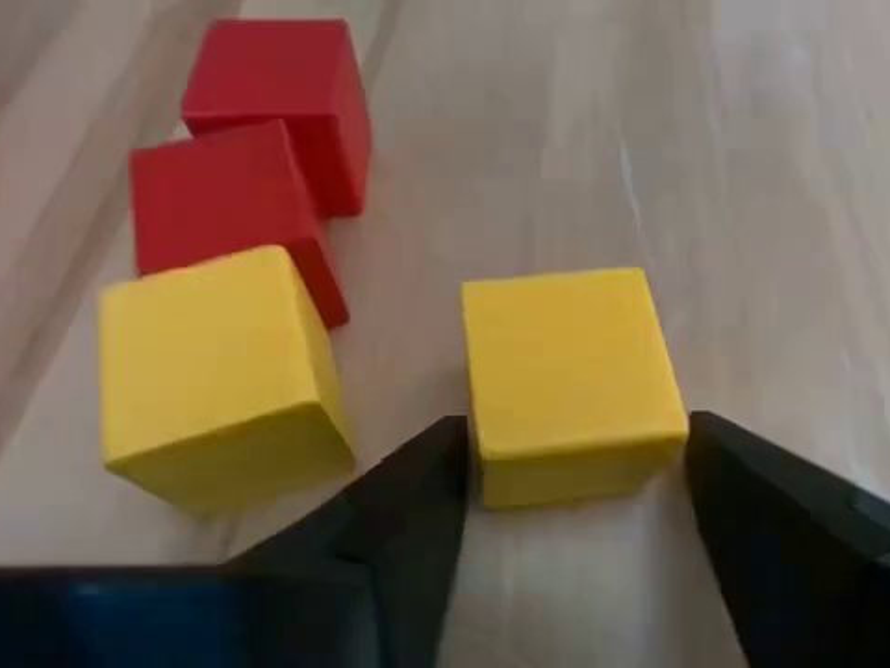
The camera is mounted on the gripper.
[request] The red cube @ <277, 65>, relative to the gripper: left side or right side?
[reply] left
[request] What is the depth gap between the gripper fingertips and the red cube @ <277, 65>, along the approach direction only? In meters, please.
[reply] 0.036m
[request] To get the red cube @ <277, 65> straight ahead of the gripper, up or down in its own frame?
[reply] up
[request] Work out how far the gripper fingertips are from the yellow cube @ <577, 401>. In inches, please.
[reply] 1.0in
